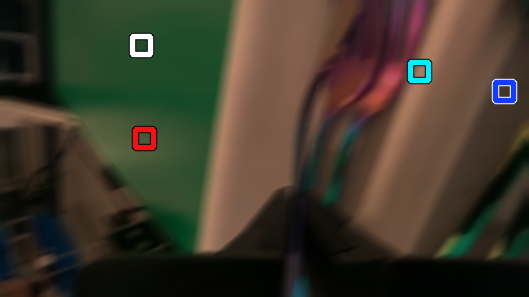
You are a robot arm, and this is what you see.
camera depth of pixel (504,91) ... 0.08 meters.
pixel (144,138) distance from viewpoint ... 0.27 meters.
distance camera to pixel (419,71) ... 0.09 meters.
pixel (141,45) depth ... 0.25 meters.
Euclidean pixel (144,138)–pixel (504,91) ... 0.27 meters.
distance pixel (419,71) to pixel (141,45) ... 0.24 meters.
